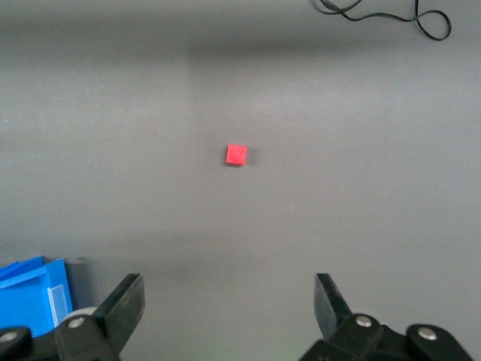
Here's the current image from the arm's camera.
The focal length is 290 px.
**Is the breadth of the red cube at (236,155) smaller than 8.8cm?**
yes

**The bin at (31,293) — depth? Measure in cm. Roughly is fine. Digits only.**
62

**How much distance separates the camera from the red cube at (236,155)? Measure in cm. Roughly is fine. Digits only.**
58

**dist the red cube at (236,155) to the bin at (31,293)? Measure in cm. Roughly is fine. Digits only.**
54

